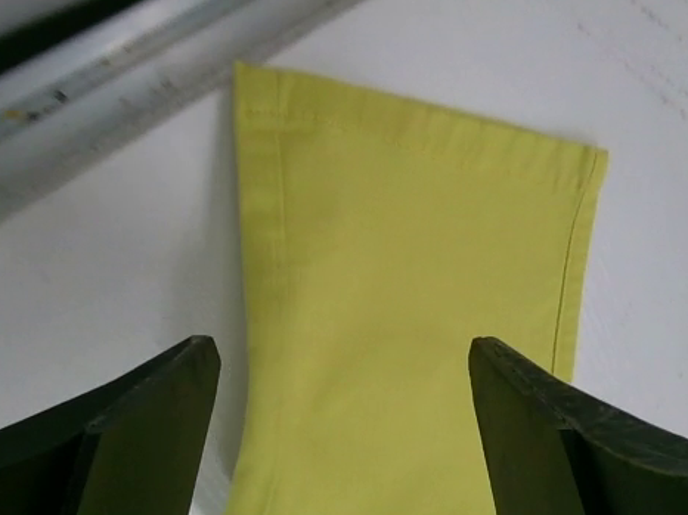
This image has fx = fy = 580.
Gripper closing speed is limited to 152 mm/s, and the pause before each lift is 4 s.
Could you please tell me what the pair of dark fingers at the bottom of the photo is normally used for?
Gripping and holding objects

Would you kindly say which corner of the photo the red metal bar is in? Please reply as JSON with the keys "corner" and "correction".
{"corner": "top left", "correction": "The metal bar is silver-grey, not red."}

How far back from the lens is the metal edge strip near x=182, y=40?
241 mm.

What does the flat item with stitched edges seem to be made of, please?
It seems to be made of woven fabric.

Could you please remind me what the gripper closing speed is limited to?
The gripper closing speed is limited to 152 mm/s.

From where the camera stands, is the spot near x=403, y=291 or pixel x=25, y=192 closer?
Pixel x=25, y=192.

Is pixel x=663, y=416 less than 200 mm out from the lens? Return a boolean.
False

